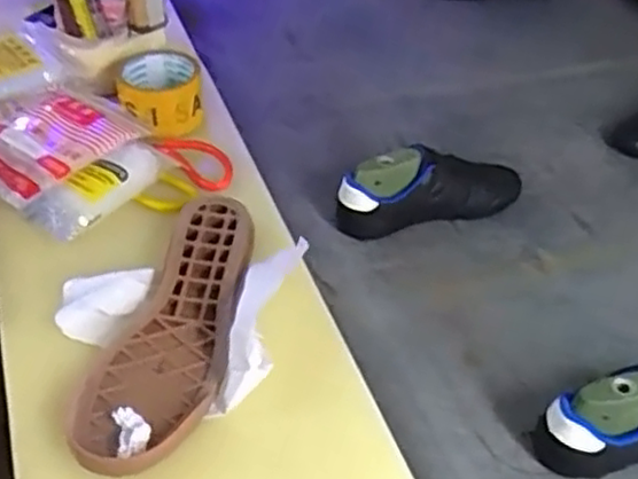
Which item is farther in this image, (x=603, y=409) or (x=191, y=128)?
(x=191, y=128)

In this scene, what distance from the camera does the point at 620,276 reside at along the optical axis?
825mm

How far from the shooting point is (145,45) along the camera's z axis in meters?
0.877

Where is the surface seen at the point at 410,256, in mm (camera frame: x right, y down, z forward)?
(96, 18, 830)

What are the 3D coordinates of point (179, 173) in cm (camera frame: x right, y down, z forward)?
(-14.0, -6.6, 78.8)

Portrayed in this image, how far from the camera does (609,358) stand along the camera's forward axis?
2.372 ft

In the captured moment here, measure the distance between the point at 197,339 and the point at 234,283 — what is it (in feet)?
0.206

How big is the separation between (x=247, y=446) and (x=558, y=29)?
956mm

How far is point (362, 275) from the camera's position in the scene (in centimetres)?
80.4

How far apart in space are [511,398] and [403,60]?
0.589 m

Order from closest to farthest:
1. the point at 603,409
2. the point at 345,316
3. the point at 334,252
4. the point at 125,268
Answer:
1. the point at 603,409
2. the point at 125,268
3. the point at 345,316
4. the point at 334,252

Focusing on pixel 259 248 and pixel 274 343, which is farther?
pixel 259 248

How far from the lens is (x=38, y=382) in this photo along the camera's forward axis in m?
0.599

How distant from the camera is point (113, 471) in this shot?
0.529 meters

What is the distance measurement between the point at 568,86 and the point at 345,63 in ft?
0.996

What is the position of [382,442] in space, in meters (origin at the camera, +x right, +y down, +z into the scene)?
(0.047, 0.151, 0.581)

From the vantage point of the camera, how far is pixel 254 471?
1.850ft

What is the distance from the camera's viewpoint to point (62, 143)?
2.482 feet

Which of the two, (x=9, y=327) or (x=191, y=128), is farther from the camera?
(x=191, y=128)

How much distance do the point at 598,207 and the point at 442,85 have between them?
10.99 inches

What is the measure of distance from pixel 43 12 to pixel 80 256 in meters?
0.449

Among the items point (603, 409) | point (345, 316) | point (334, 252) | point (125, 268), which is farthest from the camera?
point (334, 252)

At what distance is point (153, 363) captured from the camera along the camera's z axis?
612 mm
